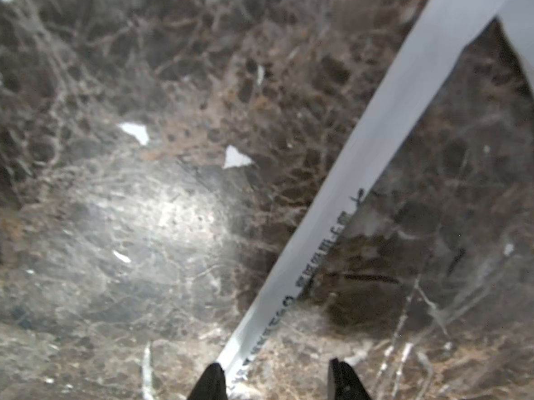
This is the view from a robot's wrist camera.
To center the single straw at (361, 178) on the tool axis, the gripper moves 2.3 centimeters right and 5.5 centimeters up.
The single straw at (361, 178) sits 6.2 centimeters from the gripper's fingertips.
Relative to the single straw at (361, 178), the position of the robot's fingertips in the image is lower.
